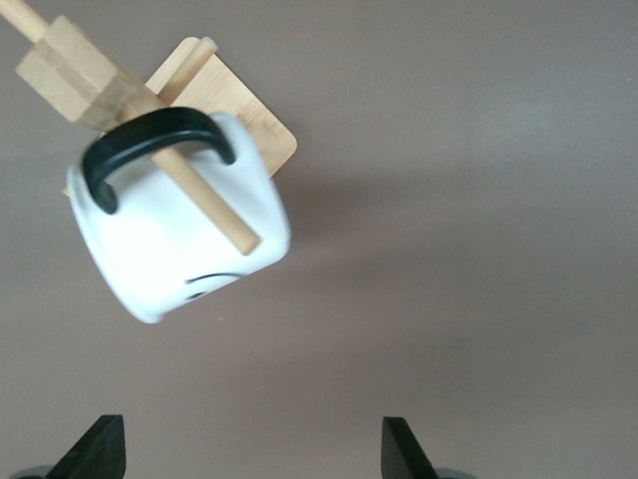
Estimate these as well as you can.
pointing at the black handle @ (147, 142): required horizontal and vertical move
[meters] Number only. Positive means right and down. Answer: -0.042, -0.113
